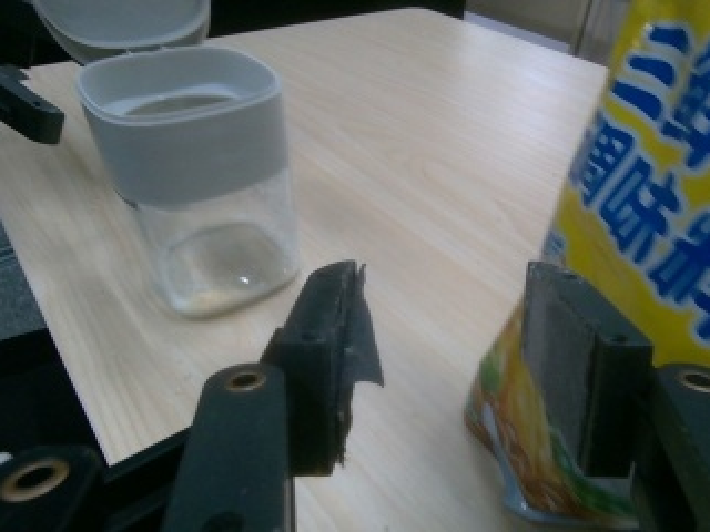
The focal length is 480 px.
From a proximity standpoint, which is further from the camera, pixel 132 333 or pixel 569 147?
pixel 569 147

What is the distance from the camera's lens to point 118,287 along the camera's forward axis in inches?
10.30

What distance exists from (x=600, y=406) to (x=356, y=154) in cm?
32.2

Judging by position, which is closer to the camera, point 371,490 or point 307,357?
point 307,357

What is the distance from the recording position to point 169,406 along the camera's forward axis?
206 mm

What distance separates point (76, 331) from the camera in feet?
0.783

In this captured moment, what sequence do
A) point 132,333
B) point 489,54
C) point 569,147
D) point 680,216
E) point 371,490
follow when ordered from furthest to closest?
point 489,54, point 569,147, point 132,333, point 371,490, point 680,216

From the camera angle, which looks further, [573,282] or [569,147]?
[569,147]

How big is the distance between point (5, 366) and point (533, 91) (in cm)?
54.9

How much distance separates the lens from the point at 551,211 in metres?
0.313

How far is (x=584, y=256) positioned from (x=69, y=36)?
228mm

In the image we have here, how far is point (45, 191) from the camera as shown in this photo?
0.331 m

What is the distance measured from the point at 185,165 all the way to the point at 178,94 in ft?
0.213

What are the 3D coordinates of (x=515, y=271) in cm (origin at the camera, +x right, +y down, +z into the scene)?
(9.2, 0.3, 26.7)

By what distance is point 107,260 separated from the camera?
0.913 ft

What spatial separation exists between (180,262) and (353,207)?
0.121 meters

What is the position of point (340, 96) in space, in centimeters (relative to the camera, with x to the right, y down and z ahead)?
(-1.2, -15.9, 45.3)

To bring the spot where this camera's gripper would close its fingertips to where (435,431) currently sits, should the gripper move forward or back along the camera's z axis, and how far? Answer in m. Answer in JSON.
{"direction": "forward", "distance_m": 0.081}

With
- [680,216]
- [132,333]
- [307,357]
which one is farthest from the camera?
[132,333]

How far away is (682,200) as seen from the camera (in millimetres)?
98

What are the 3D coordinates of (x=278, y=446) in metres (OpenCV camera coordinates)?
(-0.009, 0.021, 0.057)

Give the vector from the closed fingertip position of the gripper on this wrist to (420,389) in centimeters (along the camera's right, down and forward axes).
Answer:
(1.0, 4.7, 9.6)

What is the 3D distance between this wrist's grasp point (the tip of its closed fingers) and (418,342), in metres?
0.120

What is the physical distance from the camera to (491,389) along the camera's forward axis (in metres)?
0.167

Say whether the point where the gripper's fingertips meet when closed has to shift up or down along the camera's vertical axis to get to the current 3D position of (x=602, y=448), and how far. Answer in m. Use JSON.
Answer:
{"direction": "down", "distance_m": 0.022}

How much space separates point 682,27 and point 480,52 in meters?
0.506

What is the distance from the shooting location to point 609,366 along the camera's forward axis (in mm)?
68
